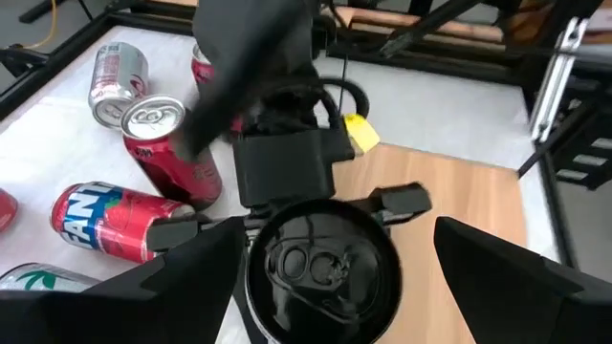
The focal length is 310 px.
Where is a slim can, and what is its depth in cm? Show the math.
Pixel: (105, 214)
Edges: (110, 254), (127, 189)
Size in the image = √((127 - 110)² + (254 - 189)²) = 67 px
Actual size ≈ 6.0 cm
Distance from the camera = focal length × actual size / size in the image = 310 × 6.0 / 67 = 27.8 cm
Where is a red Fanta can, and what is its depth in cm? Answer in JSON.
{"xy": [10, 205], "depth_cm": 32.9}
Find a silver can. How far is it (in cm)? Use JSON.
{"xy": [120, 80], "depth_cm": 38.6}
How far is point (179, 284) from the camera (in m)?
0.064
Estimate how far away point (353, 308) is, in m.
0.104
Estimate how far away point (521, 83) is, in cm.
46.9
